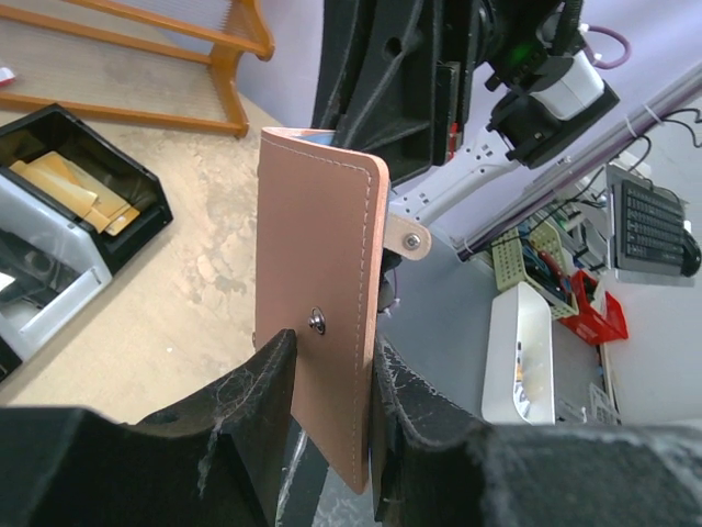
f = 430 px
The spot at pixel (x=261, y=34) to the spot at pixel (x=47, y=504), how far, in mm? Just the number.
771

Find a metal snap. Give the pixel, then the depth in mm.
(x=317, y=321), 143 mm

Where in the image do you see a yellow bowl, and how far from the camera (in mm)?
Not found.

